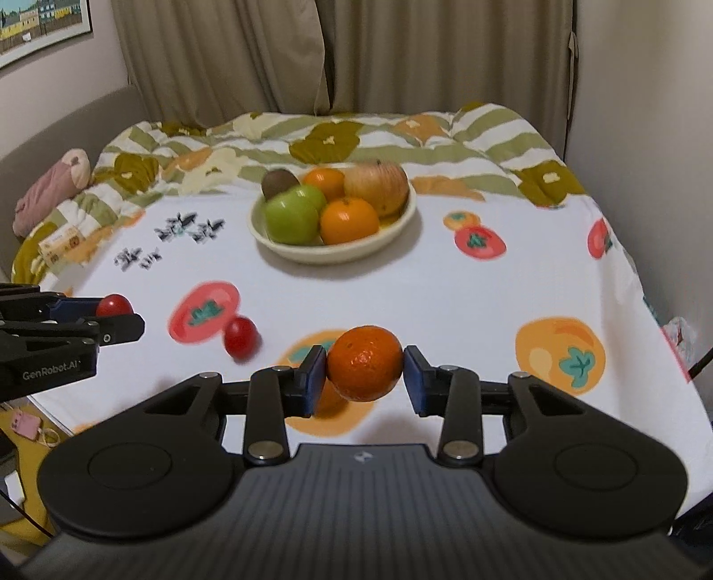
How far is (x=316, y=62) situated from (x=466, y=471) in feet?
4.434

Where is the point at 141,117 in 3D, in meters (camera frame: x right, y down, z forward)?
(-1.194, -0.861, 1.356)

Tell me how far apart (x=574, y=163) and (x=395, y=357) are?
142.7 cm

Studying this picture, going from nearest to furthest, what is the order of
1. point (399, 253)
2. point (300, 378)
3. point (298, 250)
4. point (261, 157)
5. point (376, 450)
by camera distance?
point (376, 450) < point (300, 378) < point (298, 250) < point (399, 253) < point (261, 157)

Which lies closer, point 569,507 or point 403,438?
point 569,507

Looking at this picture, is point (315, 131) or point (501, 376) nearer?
point (501, 376)

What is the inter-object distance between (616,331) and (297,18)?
1.330 m

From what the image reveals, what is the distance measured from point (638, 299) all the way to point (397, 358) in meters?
0.224

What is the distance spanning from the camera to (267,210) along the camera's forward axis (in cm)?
32.0

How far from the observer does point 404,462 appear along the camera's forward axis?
0.177ft

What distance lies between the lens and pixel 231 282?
1.112 feet

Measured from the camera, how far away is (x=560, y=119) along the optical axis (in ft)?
3.686

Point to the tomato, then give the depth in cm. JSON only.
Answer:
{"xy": [115, 306], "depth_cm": 17.7}

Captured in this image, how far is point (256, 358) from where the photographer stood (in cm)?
26.7

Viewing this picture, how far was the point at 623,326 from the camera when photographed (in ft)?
0.699

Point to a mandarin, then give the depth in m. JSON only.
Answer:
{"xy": [366, 367], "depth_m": 0.130}

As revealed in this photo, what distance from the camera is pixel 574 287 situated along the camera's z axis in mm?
293

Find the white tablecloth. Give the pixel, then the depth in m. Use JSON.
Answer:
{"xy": [445, 290], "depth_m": 0.309}

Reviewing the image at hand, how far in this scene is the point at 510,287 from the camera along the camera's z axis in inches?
11.96

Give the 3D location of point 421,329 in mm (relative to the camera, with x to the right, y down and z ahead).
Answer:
(52, 46, 278)
